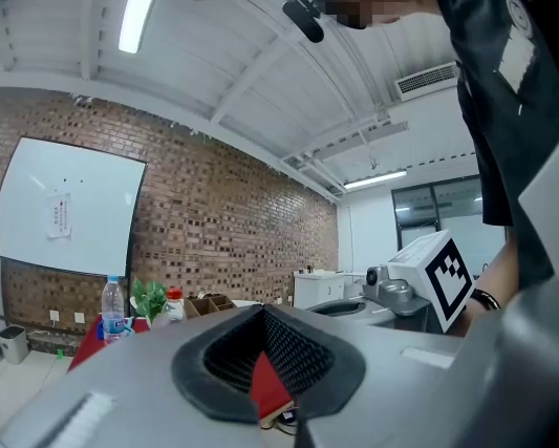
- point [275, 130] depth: 2.2 metres
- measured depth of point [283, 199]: 2.6 metres
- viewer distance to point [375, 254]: 3.3 metres
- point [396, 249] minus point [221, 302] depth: 2.4 metres
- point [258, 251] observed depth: 2.1 metres
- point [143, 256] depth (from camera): 1.1 metres
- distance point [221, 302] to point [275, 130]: 2.4 metres
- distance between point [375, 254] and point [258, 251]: 2.8 metres
